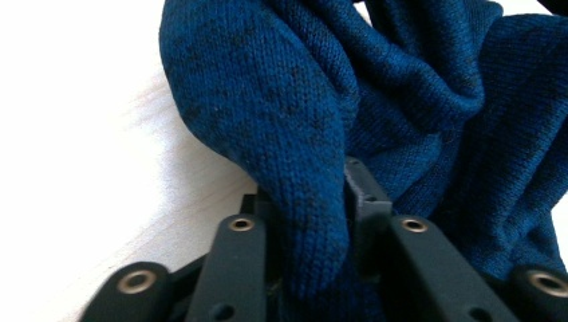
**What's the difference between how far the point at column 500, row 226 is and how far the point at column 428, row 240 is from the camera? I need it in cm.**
3.4

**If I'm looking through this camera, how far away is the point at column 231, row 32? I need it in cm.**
7.4

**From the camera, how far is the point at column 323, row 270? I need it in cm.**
7.0

